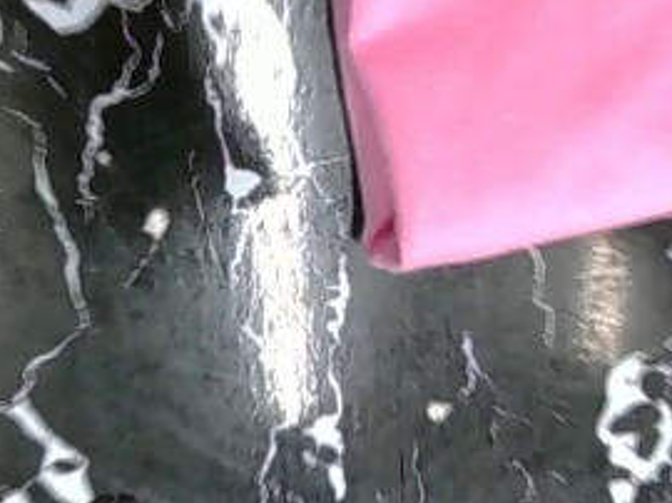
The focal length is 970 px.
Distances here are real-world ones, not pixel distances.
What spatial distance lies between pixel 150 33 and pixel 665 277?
0.146 m

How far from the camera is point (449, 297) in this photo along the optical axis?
9.70 inches

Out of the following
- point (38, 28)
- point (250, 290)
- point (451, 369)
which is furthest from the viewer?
point (451, 369)

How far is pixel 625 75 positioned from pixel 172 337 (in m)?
0.117

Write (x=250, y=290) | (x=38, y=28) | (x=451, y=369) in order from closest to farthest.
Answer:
(x=38, y=28) → (x=250, y=290) → (x=451, y=369)

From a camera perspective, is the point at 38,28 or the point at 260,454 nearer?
the point at 38,28

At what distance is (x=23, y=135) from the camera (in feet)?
0.682

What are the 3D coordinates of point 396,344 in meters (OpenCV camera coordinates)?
(0.016, 0.024, 0.247)

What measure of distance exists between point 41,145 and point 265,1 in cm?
5.6

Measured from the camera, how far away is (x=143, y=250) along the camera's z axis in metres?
0.222

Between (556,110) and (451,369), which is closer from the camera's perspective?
(556,110)

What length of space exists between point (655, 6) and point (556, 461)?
0.127 meters

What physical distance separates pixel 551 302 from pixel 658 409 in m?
0.053

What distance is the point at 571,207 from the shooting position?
21.6 centimetres

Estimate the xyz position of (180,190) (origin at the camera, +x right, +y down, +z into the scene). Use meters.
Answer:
(-0.035, -0.013, 0.220)

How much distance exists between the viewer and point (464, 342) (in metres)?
0.252

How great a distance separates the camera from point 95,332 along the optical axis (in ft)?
0.741

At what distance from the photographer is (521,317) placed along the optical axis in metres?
0.254

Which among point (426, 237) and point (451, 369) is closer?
point (426, 237)

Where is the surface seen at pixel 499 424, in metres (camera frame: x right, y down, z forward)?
(0.045, 0.048, 0.263)

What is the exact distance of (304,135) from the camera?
0.224 m

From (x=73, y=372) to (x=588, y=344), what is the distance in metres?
0.135

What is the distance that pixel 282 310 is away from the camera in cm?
23.6
